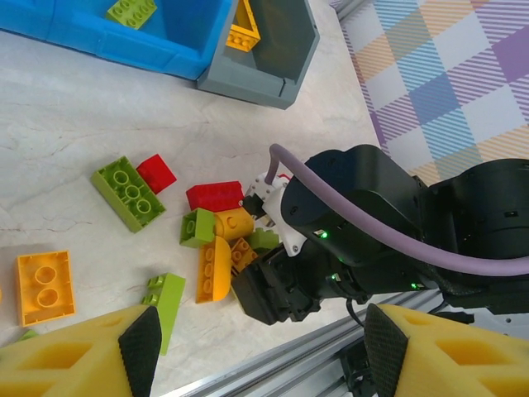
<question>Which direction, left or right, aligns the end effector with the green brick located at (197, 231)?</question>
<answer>left</answer>
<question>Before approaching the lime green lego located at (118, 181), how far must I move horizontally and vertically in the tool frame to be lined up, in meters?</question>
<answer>left by 0.130 m, down by 0.043 m</answer>
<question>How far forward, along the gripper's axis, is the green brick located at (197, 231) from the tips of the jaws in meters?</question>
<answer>0.200 m</answer>
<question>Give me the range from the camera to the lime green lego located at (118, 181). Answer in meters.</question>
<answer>0.297 m</answer>
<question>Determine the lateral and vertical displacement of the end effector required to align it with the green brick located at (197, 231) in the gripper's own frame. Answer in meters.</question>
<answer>left by 0.060 m, down by 0.092 m</answer>
